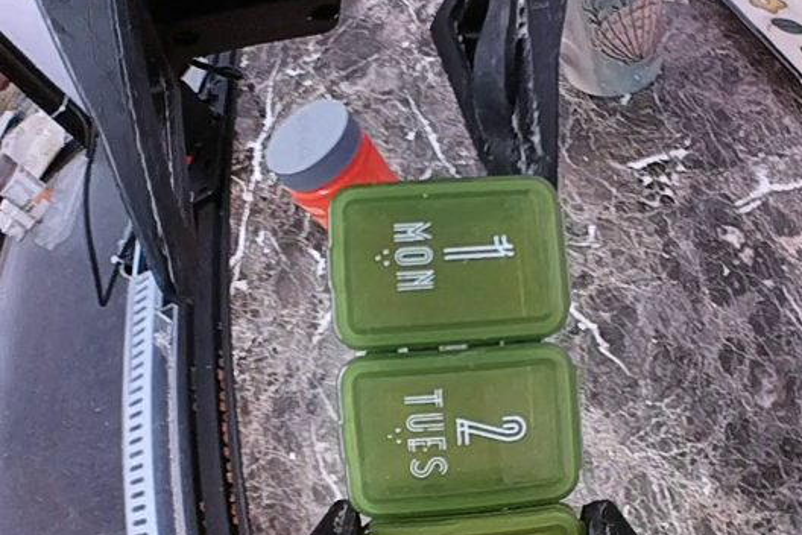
Input: Any idea how wide the grey cap is?
Output: 46 millimeters
Input: Estimate, in the real 3D scene, the distance from the cup @ (612,26) to the grey cap @ (315,143).
Output: 186 millimeters
